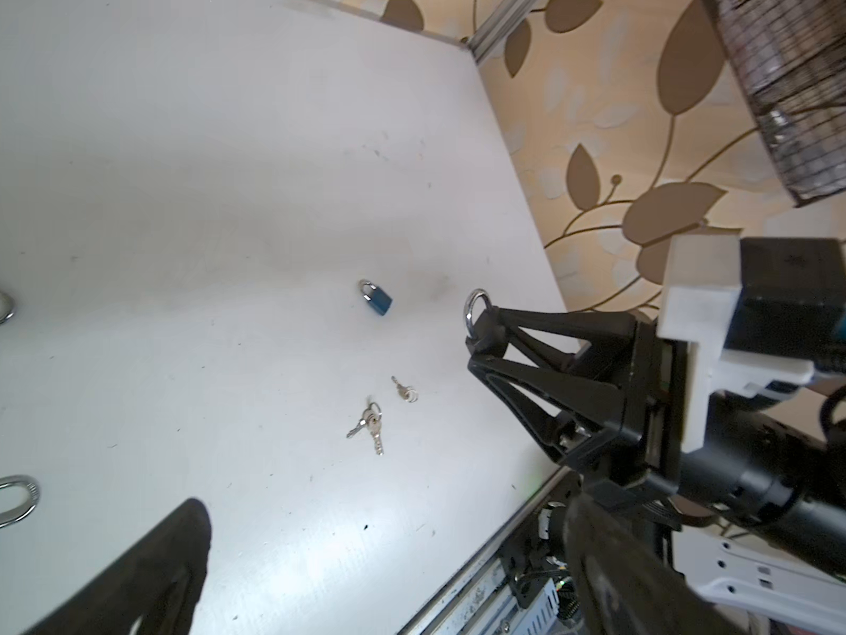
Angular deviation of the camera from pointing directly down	42°
